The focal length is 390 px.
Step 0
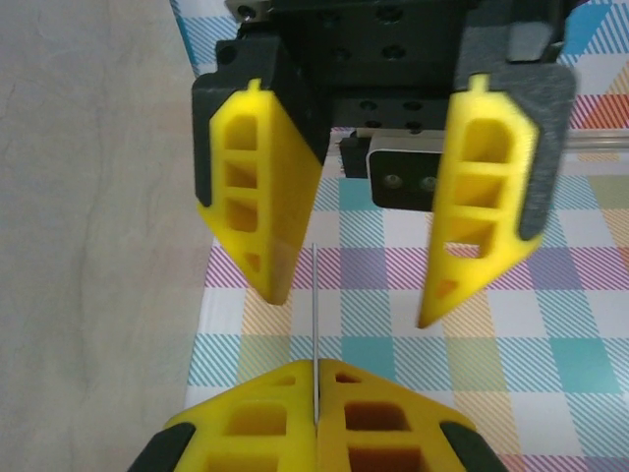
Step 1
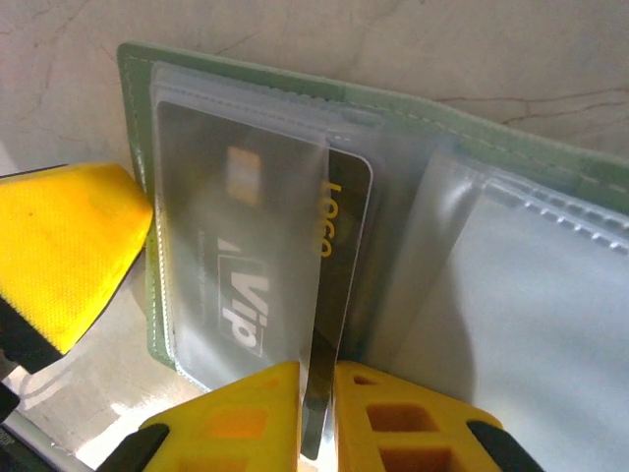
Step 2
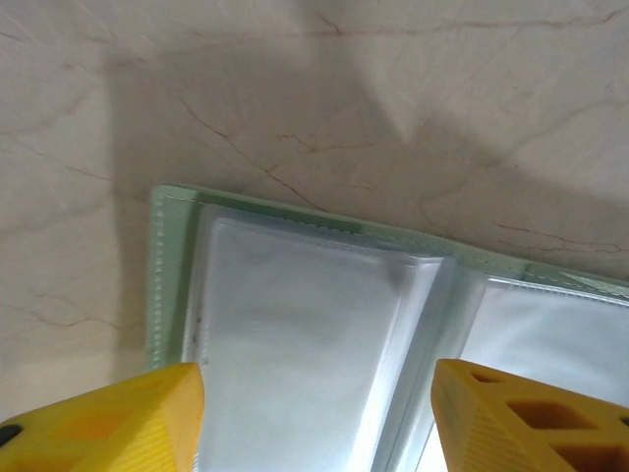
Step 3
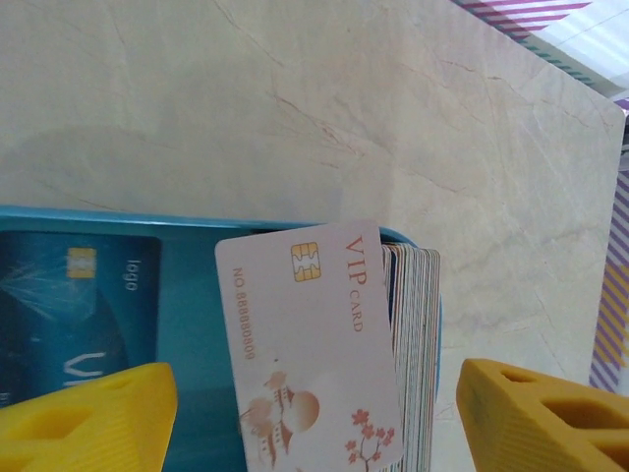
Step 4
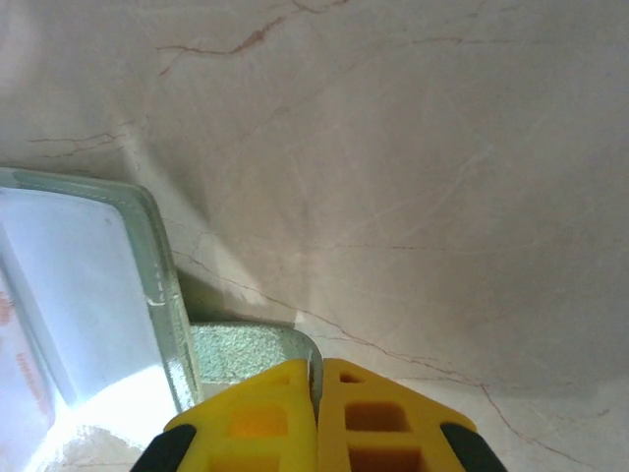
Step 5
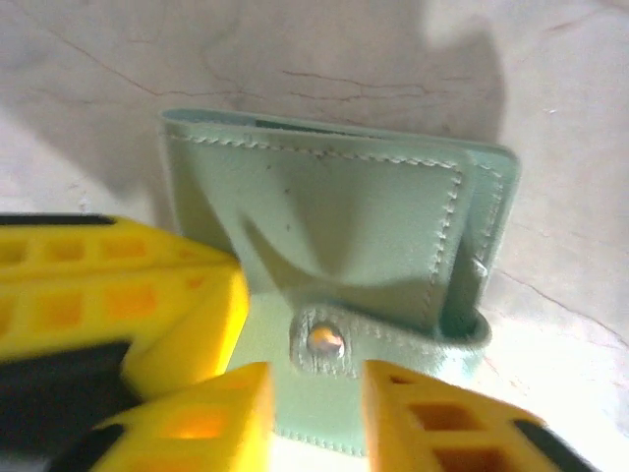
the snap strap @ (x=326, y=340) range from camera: 96 mm
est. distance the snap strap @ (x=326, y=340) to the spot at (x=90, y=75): 94 mm
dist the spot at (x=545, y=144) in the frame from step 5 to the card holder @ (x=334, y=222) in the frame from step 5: 45 mm
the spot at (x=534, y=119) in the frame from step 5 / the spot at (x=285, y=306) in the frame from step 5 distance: 69 mm
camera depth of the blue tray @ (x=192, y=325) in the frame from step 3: 157 mm
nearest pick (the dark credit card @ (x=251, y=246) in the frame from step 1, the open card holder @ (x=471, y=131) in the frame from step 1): the open card holder
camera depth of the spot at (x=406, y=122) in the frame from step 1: 65 mm
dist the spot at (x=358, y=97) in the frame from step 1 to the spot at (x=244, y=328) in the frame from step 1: 66 mm
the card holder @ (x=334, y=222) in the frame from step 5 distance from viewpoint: 84 mm
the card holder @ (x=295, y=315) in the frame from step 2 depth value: 106 mm
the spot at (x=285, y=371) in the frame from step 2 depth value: 112 mm
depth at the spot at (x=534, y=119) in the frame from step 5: 75 mm
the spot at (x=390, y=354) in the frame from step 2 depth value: 106 mm
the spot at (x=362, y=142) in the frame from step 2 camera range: 102 mm
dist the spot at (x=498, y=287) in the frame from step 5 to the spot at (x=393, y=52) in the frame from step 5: 61 mm
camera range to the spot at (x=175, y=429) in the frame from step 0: 63 mm
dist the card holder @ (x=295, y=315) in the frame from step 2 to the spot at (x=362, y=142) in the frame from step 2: 50 mm
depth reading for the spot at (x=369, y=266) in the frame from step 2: 100 mm
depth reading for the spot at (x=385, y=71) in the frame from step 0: 127 mm
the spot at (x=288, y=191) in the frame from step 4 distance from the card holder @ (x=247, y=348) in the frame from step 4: 47 mm
